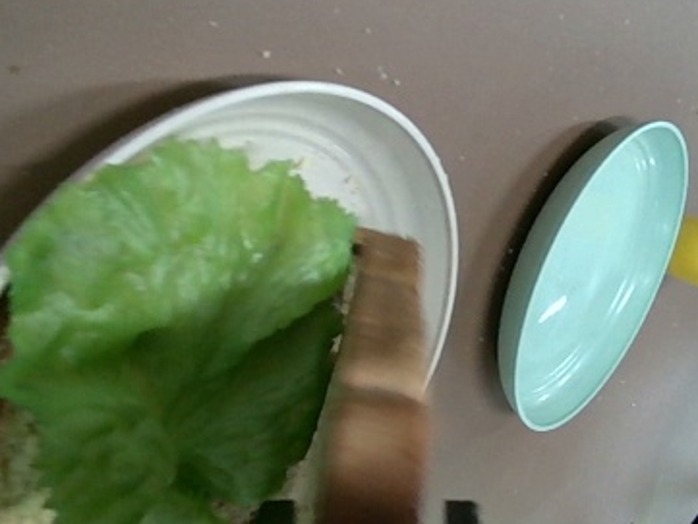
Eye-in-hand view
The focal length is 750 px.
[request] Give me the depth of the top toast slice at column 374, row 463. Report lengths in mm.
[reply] I'd estimate 126 mm.
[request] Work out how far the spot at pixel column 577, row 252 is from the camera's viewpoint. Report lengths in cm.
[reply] Around 45 cm.
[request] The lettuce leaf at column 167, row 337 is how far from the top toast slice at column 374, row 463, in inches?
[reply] Straight line: 3 in.
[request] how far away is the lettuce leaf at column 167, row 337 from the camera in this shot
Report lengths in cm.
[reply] Approximately 19 cm.
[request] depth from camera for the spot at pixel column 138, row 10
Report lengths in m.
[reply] That's 0.20 m.
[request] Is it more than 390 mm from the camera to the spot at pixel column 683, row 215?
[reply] yes
